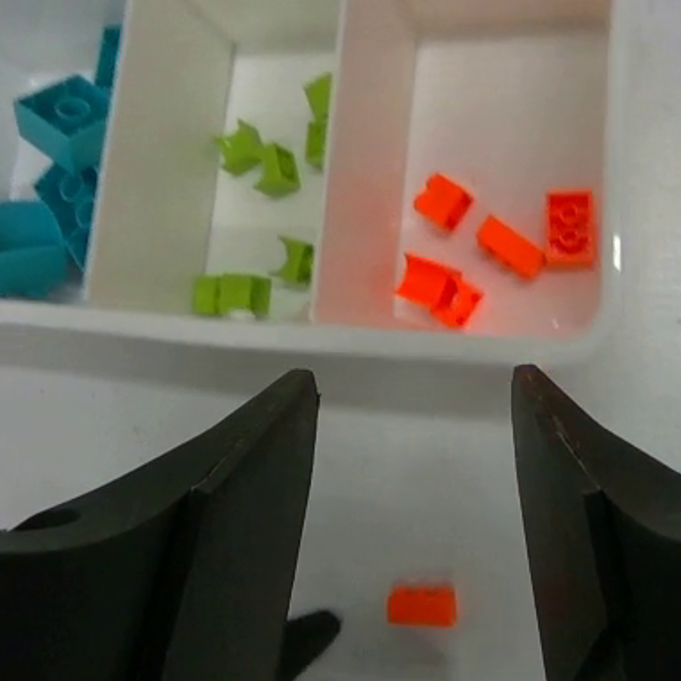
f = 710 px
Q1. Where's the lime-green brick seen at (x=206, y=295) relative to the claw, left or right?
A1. Left.

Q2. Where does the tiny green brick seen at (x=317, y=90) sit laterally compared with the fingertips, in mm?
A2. Left by 41 millimeters.

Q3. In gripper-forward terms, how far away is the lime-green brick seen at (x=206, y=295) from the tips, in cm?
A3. 10.2 centimeters.

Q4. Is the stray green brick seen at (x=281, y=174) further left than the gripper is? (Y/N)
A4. Y.

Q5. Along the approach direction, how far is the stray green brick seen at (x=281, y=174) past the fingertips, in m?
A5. 0.130 meters.

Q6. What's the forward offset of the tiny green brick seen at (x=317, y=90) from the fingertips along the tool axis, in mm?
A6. 154 millimeters.

